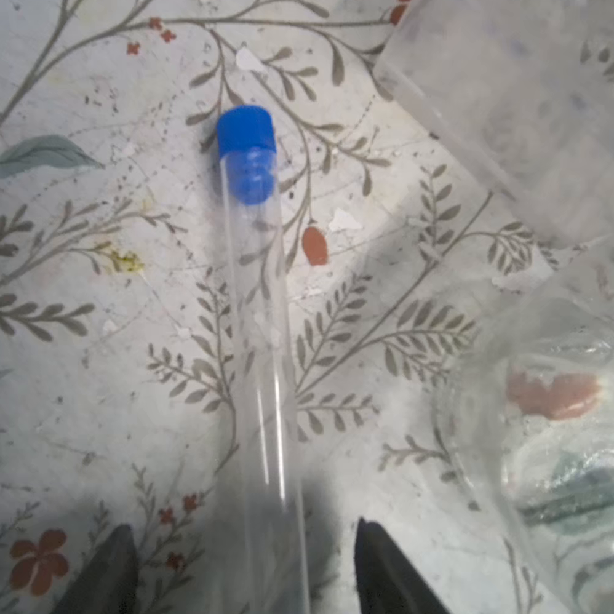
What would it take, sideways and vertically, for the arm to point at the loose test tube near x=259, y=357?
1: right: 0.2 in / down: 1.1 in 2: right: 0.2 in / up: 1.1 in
2
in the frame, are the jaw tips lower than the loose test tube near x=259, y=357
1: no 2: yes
2
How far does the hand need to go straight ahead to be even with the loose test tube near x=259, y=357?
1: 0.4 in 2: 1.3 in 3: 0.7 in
2
